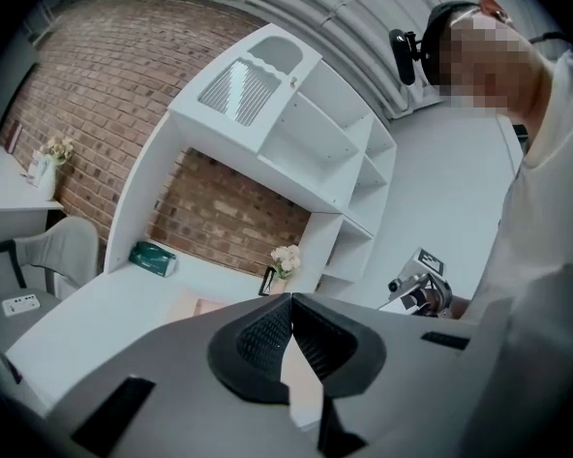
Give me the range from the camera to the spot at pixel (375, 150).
Around 86.0 centimeters

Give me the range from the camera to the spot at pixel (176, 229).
Around 58.8 centimeters

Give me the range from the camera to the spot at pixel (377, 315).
Around 6.2 centimeters

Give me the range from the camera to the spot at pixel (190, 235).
Around 61.8 centimeters

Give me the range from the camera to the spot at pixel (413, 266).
Around 18.4 centimeters

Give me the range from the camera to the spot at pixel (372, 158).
Around 87.2 centimeters

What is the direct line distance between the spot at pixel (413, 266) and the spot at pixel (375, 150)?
Around 101.0 centimeters

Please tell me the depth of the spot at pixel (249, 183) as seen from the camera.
Around 70.1 centimeters

